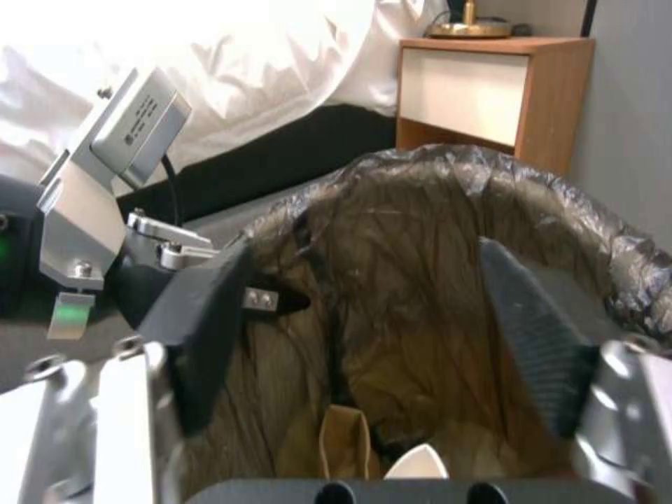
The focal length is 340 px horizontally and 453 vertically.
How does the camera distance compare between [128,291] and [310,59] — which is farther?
[310,59]

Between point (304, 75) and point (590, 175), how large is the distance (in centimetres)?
87.5

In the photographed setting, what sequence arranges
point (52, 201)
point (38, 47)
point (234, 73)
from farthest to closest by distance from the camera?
point (234, 73) → point (38, 47) → point (52, 201)

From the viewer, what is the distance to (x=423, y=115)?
39.62 inches

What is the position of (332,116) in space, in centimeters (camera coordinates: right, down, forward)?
(-1.1, -27.8, 92.5)

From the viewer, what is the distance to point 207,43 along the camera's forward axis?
2.150 ft

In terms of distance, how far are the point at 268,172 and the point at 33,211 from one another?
0.667 meters

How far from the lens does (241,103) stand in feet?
2.369

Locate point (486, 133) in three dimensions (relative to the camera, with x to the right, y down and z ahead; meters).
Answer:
(0.382, -0.228, 0.859)

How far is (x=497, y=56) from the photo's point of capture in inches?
30.91

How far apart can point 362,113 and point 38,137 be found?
2.412ft

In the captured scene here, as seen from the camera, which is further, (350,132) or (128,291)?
(350,132)

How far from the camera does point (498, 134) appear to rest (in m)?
0.836

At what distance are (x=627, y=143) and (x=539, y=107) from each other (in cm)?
33.7

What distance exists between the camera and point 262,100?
74.8cm

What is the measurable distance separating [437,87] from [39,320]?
944mm

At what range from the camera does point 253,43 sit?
0.702 metres

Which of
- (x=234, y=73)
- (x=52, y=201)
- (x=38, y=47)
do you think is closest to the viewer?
(x=52, y=201)

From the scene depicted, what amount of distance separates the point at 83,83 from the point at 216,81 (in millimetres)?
222

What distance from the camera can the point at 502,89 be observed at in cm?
79.7

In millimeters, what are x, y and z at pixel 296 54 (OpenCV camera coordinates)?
(-90, -331, 752)

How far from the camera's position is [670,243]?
0.889 meters

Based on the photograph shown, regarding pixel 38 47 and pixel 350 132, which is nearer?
pixel 38 47
